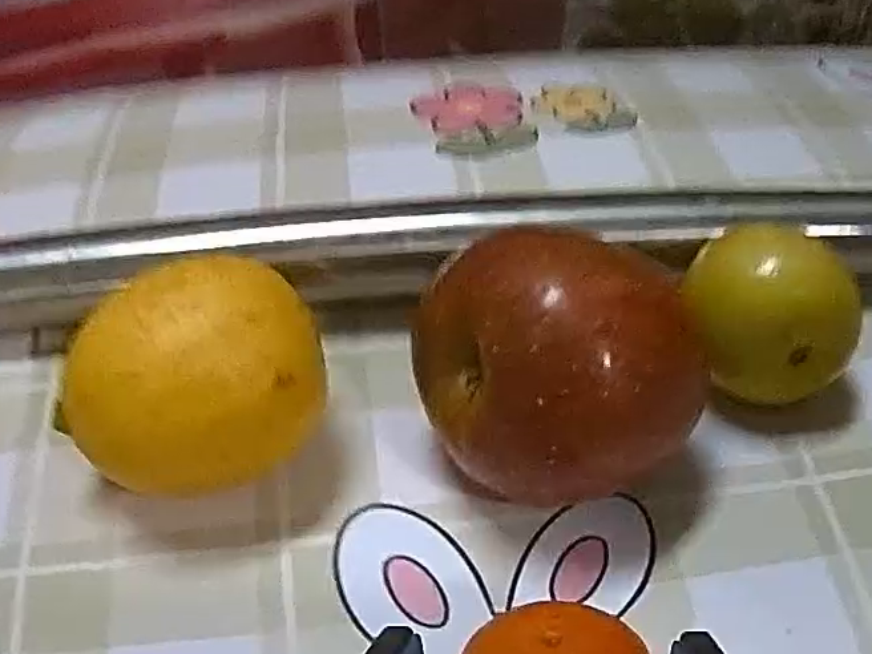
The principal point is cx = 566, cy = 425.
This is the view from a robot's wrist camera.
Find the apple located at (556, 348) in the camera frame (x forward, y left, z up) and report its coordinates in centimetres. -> (20.0, -0.4, 1.3)
